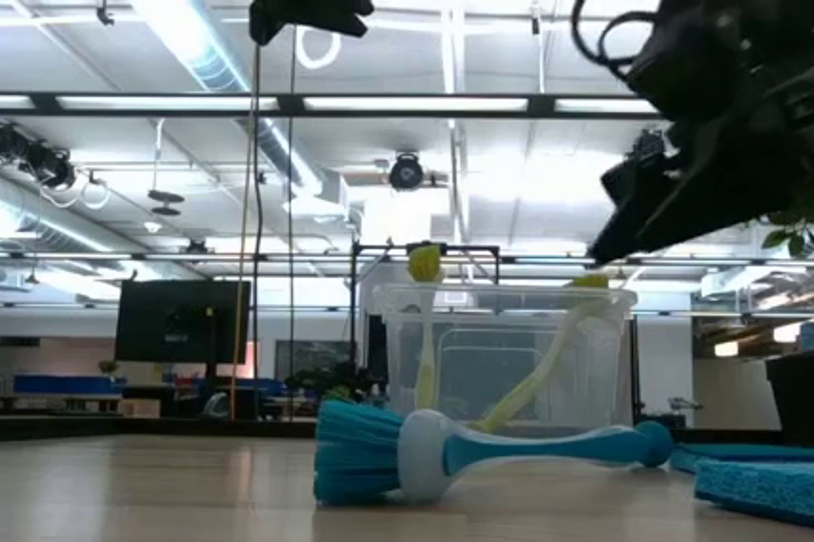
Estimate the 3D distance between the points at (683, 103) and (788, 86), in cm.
9.1
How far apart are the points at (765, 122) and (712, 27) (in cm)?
6.5
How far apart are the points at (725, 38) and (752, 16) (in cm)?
2.5
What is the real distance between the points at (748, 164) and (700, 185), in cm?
2.6
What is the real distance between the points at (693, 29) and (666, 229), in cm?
11.2
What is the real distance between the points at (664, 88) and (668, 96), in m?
0.006
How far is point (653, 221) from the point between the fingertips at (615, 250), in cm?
3.1
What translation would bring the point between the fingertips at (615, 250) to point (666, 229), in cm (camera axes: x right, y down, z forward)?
2.2, -0.8, -2.4
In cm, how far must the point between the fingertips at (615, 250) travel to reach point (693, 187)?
5.3
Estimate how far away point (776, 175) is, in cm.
32.1
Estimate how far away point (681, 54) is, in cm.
34.2
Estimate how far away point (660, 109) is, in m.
0.390
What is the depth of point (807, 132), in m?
0.304
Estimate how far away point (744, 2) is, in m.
0.335
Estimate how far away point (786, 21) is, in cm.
40.1
